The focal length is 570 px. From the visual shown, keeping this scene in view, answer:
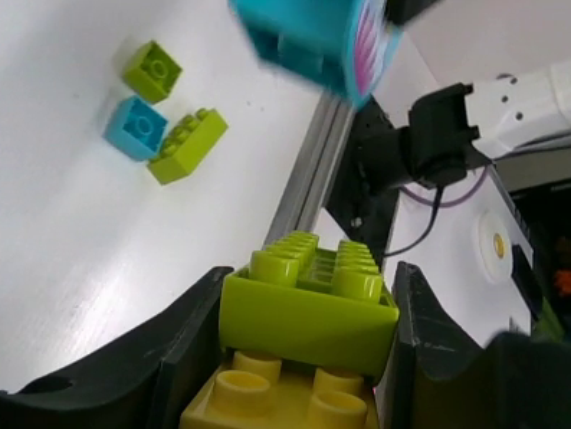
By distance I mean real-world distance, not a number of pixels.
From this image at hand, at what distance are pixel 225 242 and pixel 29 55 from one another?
194mm

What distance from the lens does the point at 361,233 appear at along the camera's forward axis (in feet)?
1.98

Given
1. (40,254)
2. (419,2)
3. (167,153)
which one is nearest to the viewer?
(419,2)

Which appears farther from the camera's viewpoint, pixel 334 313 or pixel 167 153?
pixel 167 153

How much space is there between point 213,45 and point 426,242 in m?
0.39

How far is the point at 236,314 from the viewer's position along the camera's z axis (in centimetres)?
11.2

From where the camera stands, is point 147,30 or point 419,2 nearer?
point 419,2

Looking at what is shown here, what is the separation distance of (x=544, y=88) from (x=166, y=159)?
330 mm

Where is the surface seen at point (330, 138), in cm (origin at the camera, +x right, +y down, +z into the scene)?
(4.8, -8.1, 61.0)

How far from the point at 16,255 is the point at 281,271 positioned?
259mm

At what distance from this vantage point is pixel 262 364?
10.3cm

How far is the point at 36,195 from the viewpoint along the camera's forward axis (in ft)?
1.13

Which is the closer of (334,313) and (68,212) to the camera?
(334,313)

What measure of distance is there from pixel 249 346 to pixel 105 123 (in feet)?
1.04

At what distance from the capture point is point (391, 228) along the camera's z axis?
0.67 metres

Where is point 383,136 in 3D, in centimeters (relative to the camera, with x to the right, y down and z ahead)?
(10.8, -8.6, 62.1)

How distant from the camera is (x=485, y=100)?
0.52 metres

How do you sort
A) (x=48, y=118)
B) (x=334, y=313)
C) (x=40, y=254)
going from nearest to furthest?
(x=334, y=313) → (x=40, y=254) → (x=48, y=118)

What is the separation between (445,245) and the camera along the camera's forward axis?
0.78 metres

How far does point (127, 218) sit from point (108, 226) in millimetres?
16

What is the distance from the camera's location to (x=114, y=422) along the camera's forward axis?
64mm

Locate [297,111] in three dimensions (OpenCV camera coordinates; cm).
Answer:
(1.2, -10.5, 57.7)

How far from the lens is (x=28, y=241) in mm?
333
